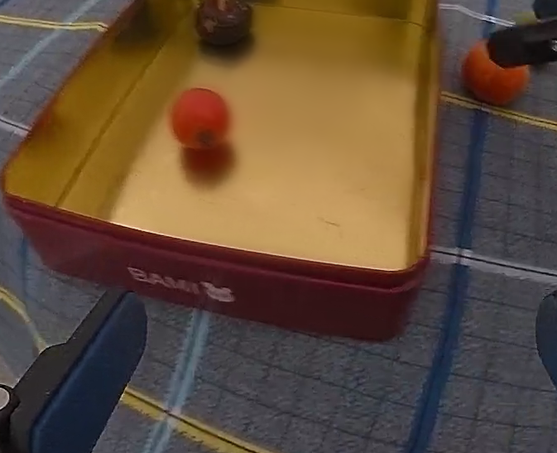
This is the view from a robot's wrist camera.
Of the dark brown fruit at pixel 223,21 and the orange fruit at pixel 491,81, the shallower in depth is the orange fruit.
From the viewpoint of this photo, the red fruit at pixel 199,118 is 242 mm away.
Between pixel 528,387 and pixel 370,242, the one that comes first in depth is pixel 528,387.
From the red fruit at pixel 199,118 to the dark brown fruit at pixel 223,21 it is 97 mm.
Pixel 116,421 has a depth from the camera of 201 mm.
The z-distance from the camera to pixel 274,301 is 186 mm.
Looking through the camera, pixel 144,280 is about 205 mm away.
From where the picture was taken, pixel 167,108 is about 285 mm away.
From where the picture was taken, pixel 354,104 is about 279 mm away.
